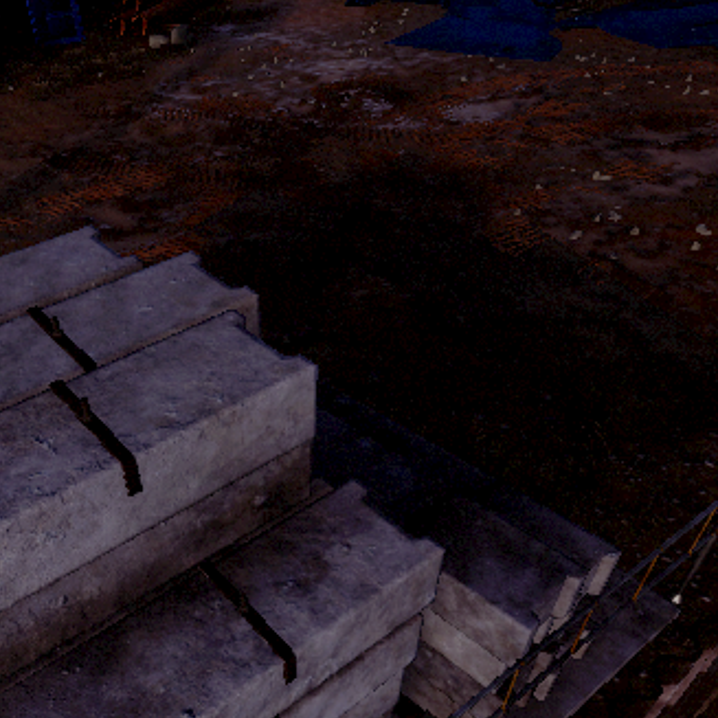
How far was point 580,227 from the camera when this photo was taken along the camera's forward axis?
10969 mm

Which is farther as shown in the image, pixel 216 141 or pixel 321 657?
pixel 216 141

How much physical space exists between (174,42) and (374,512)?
19512mm

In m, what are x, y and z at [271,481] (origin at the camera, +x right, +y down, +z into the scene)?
(-0.39, 0.54, 3.01)

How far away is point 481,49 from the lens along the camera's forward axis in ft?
60.1

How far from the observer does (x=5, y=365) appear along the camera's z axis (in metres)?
2.78

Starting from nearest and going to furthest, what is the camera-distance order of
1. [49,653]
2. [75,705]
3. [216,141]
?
[75,705] < [49,653] < [216,141]

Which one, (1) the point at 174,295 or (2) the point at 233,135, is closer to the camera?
(1) the point at 174,295

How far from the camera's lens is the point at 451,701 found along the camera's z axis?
443 centimetres

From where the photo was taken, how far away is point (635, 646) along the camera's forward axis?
17.2ft

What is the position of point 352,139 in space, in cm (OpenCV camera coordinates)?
(-26, -390, 1394)

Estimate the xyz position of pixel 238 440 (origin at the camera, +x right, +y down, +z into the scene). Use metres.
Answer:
(-0.48, 0.32, 2.71)

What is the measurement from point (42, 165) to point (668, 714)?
12.8 metres

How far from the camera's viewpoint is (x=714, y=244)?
34.7ft

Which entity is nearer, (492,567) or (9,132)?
(492,567)

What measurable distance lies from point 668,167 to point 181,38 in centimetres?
1307

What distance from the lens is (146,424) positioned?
251cm

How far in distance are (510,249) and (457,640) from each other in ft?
23.3

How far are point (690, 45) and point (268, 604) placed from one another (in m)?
18.5

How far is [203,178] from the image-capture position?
41.5ft

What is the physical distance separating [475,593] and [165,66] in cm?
1735

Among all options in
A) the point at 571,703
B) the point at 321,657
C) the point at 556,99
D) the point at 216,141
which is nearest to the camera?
the point at 321,657

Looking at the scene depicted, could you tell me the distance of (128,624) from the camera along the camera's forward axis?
2.62 meters
